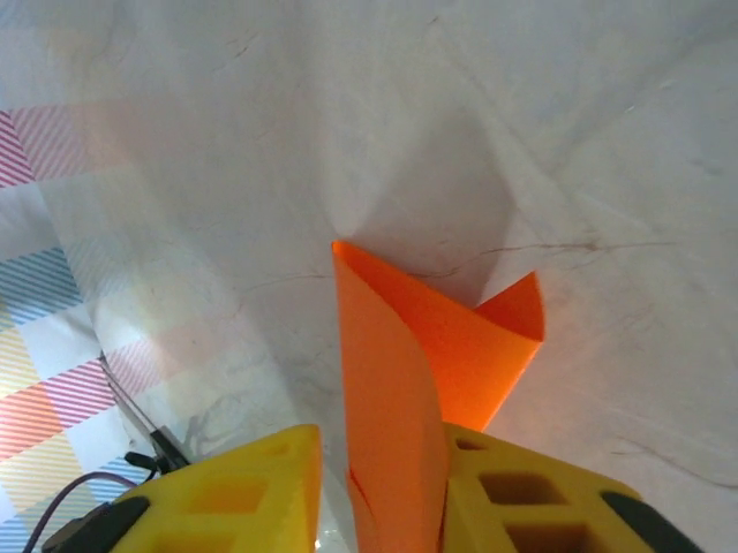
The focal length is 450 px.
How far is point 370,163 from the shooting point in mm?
126

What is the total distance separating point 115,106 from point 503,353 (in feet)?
0.830

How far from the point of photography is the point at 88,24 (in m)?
0.240

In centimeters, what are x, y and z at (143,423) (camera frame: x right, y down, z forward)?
(-28.1, 18.5, 57.3)

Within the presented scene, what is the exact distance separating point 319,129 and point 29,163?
537mm

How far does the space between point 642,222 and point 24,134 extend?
0.590 m

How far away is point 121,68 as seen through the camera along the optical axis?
228 mm

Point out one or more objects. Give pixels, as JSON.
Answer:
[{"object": "paper", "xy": [397, 379]}]

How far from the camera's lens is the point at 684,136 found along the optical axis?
0.073 metres

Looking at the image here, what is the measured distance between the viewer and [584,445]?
0.353 ft

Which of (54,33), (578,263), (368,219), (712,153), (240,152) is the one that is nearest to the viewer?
(712,153)

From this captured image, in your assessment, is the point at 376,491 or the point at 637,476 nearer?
the point at 637,476

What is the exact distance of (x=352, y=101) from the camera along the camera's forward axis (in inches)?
4.82

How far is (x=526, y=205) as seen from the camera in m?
0.097

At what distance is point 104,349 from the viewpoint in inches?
23.22

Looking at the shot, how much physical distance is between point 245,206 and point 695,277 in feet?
0.506

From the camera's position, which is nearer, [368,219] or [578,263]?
[578,263]

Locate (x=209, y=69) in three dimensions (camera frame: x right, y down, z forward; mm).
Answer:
(-58, -78, 169)
